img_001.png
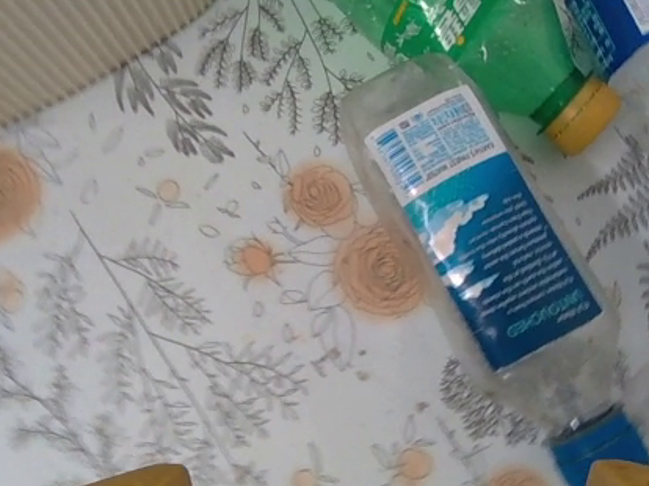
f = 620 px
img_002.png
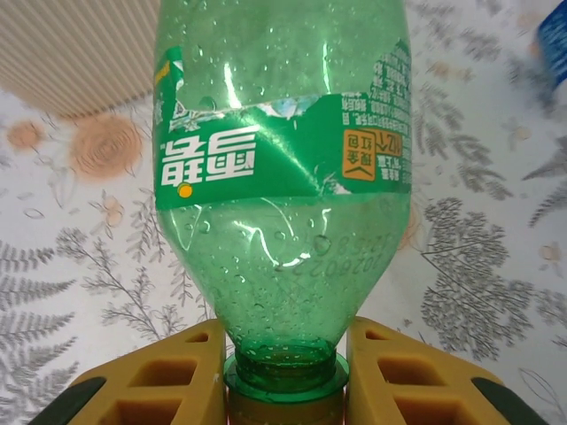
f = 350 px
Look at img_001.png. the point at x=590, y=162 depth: 10.1in
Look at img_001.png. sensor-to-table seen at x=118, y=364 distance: 10.0in
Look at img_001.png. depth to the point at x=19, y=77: 10.3in
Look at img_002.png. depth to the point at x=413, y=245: 7.5in
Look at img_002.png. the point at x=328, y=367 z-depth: 3.0in
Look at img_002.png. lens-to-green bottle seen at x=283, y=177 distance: 2.6in
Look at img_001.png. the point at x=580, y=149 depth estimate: 9.4in
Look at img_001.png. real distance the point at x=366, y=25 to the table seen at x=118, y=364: 6.6in
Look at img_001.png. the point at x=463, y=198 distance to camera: 7.7in
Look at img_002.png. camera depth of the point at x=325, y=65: 2.7in
